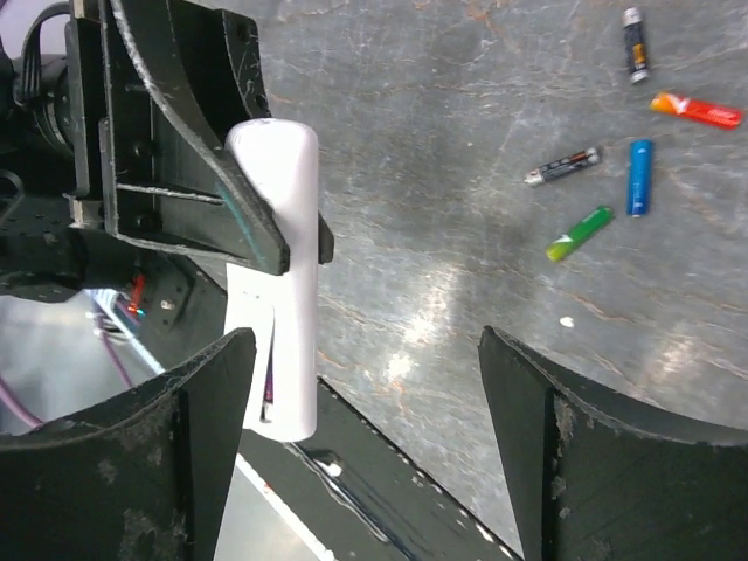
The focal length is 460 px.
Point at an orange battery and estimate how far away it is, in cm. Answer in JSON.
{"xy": [718, 116], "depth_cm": 24.1}
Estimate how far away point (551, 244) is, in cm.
29.1
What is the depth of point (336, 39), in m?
0.372
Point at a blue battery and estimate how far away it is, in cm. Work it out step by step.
Pixel: (639, 157)
Edges: (637, 217), (642, 140)
Apparent span = √((642 - 637)² + (217 - 140)²) = 77 px
True span ≈ 4.4 cm
Depth = focal length × true span / apparent span = 460 × 4.4 / 77 = 26.3 cm
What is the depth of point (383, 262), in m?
0.353
